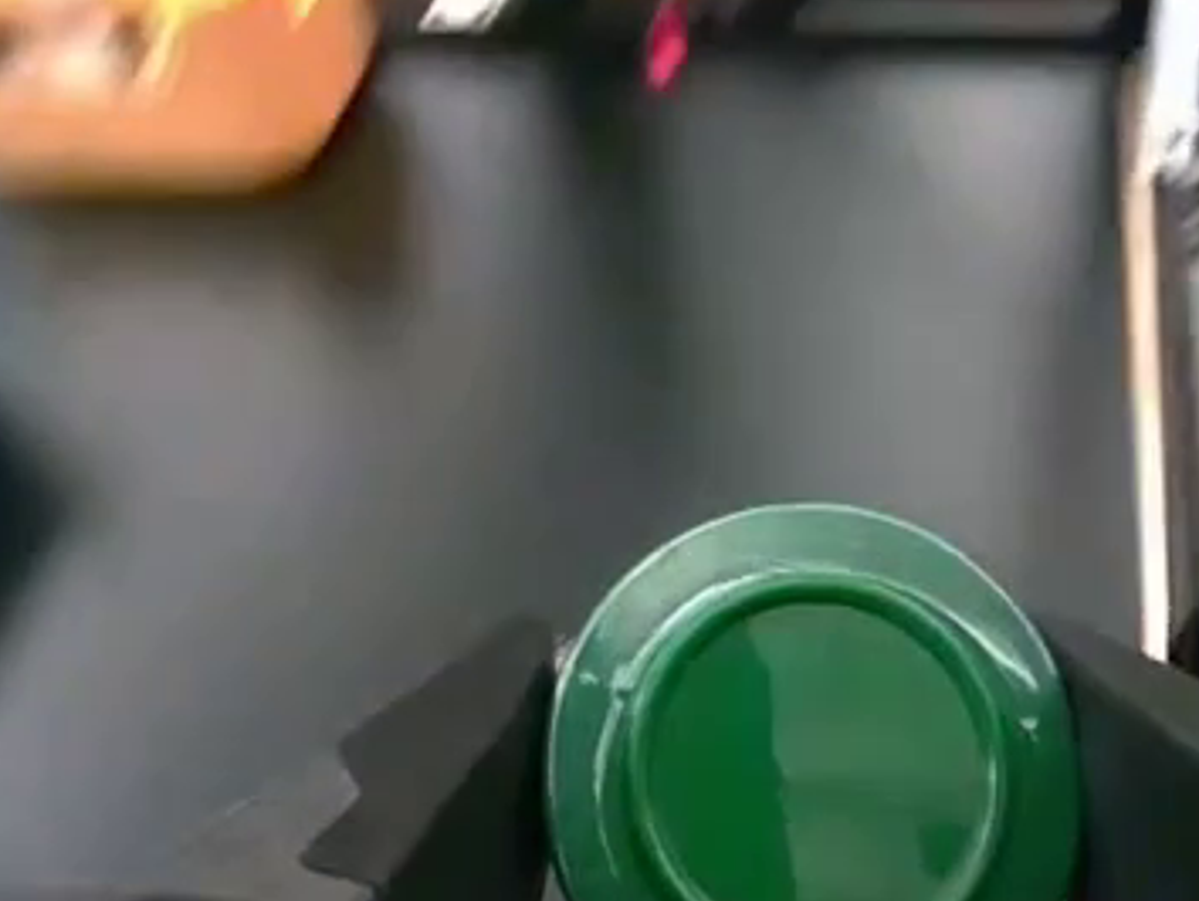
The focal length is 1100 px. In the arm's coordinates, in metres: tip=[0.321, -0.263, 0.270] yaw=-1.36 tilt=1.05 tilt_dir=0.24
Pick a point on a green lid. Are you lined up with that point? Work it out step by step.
Green lid: at (807, 763)
Going straight down, the gripper lands at: (798, 659)
Error right in the image ~ -0.001 m
Error up in the image ~ -0.017 m
Image right, in the arm's axes = (cos(yaw), sin(yaw)) = (cos(-1.36), sin(-1.36)) = (0.209, -0.978)
Image up, in the arm's axes = (-sin(yaw), cos(yaw)) = (0.978, 0.209)
Move = error right * image right + error up * image up = -0.001 * (0.209, -0.978) + (-0.017) * (0.978, 0.209) = (-0.017, -0.003) m
New position = tip + move = (0.321, -0.263) + (-0.017, -0.003) = (0.304, -0.266) m
Distance to move = sqrt((-0.017)**2 + (-0.003)**2) = 0.017 m
Lined up (within 0.02 m)? 0.017 < 0.02, so yes
